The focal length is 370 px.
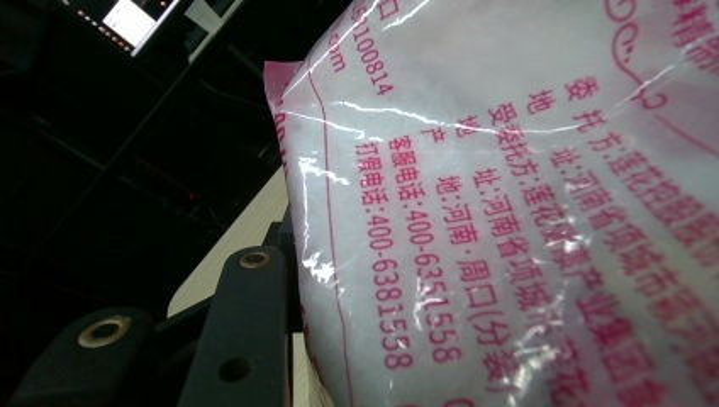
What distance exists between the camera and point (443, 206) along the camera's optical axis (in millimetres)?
77

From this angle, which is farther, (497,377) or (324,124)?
(324,124)

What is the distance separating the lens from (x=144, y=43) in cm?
161.3

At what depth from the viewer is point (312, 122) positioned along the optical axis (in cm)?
9.5

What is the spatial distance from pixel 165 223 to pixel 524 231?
5.261 feet

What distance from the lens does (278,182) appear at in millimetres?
483

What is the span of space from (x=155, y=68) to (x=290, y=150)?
1.949 m

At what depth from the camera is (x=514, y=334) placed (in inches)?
2.41

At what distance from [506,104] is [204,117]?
5.589ft

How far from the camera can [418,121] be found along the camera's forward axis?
0.284ft

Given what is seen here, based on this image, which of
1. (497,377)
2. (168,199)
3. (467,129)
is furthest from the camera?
(168,199)

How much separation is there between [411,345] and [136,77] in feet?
6.838

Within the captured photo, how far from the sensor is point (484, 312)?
2.54 inches

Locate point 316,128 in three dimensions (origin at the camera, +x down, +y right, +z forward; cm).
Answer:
(-1.9, -1.1, 9.4)

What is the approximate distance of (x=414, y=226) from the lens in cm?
7.7

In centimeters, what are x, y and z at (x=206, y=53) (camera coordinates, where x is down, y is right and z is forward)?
(-49.5, -50.4, 120.4)

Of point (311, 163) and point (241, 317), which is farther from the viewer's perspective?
point (311, 163)

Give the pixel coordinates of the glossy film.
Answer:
[509, 211]
